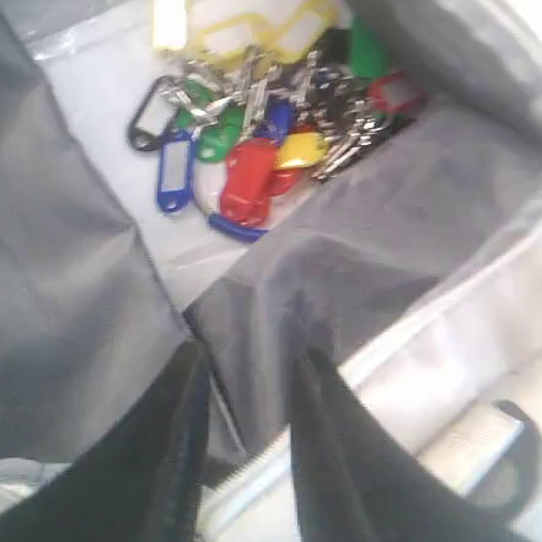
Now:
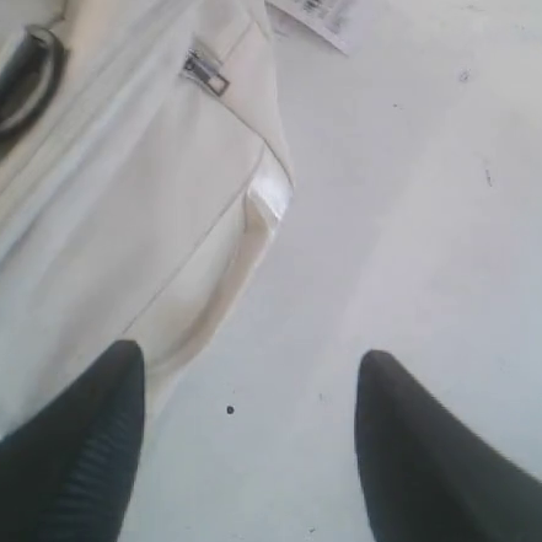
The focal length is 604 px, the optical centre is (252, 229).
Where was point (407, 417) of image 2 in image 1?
on the gripper
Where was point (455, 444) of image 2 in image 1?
on the gripper
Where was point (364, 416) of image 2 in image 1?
on the gripper
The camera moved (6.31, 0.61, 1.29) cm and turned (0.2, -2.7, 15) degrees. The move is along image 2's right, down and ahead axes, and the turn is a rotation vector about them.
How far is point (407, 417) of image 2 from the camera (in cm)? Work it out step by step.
Match in image 1: it moves with the camera, so can't triangulate
Estimated depth: about 9.1 cm
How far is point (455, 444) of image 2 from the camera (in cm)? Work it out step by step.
Match in image 1: it moves with the camera, so can't triangulate
Estimated depth: about 8.4 cm
